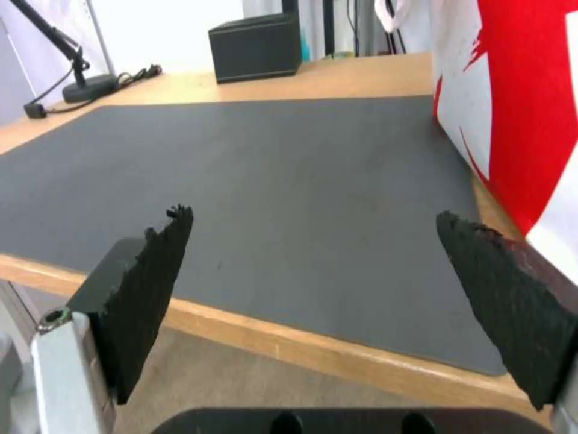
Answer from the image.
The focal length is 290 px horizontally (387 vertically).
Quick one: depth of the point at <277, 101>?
55.6 cm.

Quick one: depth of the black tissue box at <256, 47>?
67.9 cm.

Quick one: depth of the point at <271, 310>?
21.7 cm.

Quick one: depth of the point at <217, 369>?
109.3 cm.

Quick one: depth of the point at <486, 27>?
19.7 cm.

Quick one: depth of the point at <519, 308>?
8.4 cm.

